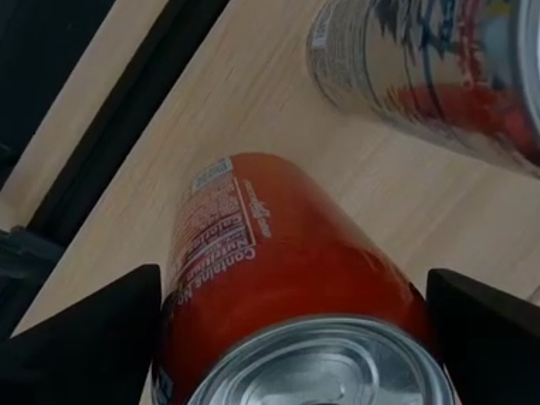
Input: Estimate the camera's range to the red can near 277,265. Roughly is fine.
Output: 86 mm
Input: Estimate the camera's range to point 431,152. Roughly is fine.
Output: 199 mm
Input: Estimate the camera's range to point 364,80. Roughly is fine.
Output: 120 mm
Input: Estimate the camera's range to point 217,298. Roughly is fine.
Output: 84 mm
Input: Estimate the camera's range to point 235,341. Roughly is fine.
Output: 75 mm
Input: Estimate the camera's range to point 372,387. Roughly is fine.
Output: 82 mm
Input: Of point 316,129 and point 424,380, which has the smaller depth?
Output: point 424,380
